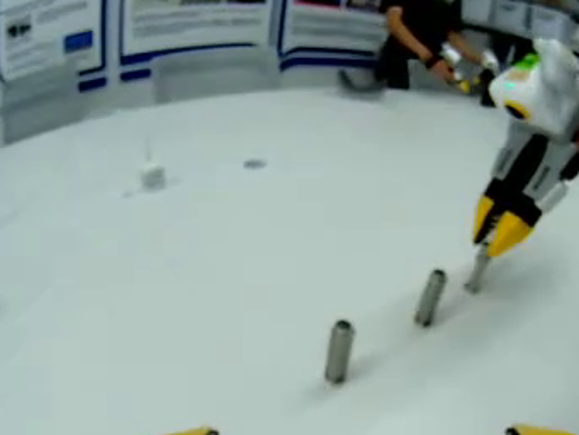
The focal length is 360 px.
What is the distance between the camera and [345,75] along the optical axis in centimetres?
113.5

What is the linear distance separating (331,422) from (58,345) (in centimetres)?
24.3

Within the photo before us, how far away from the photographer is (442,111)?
3.717ft

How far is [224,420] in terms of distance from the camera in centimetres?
21.4

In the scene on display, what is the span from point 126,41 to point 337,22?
55.82 inches

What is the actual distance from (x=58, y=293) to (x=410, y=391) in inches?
13.69

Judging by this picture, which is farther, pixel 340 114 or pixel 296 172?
pixel 340 114

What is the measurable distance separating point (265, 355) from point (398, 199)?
1.065 ft

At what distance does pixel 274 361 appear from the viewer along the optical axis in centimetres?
26.0

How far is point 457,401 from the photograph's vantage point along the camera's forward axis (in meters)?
0.220

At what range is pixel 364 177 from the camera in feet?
1.851

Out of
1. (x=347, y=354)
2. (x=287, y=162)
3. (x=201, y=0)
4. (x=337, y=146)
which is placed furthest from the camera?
(x=201, y=0)

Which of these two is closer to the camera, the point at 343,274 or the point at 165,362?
the point at 165,362

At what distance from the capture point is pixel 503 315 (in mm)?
299

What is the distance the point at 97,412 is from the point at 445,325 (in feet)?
0.987

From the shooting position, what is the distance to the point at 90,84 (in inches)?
69.30

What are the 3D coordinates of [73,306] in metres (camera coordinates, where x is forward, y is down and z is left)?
(0.301, 0.077, 0.216)

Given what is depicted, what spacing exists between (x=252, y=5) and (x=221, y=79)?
127.2 cm

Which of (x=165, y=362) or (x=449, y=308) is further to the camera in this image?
(x=449, y=308)

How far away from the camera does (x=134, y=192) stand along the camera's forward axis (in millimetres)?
501

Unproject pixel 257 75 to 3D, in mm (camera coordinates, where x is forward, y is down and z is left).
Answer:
(1137, -471, 121)

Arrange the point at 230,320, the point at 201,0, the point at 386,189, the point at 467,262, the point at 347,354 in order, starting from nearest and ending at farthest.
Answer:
the point at 347,354 < the point at 230,320 < the point at 467,262 < the point at 386,189 < the point at 201,0

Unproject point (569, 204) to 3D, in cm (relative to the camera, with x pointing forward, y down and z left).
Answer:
(55.4, -4.4, -54.3)
